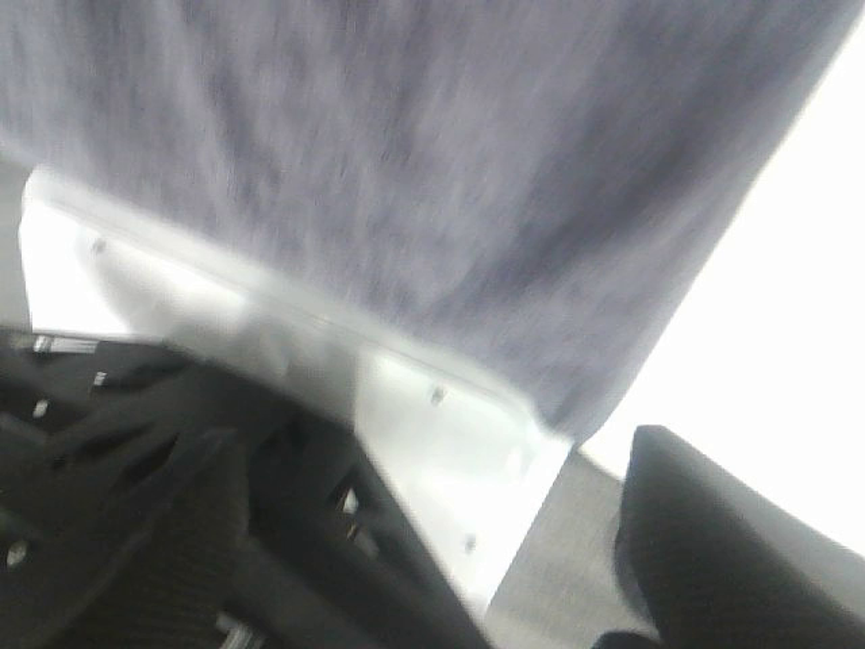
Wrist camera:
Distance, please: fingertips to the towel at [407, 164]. 10.4 cm
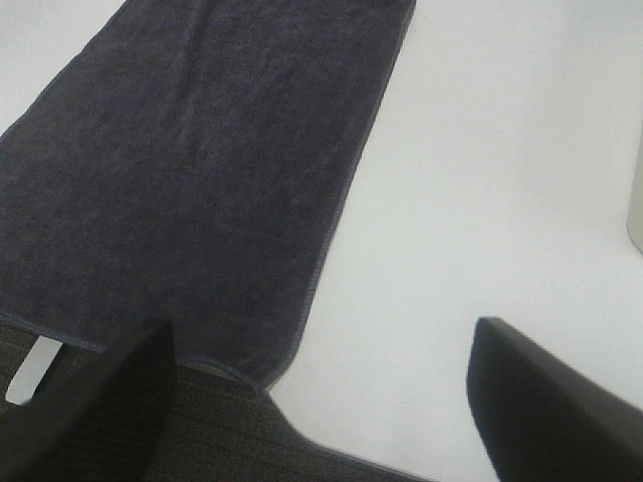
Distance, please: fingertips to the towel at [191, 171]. 32.4 cm
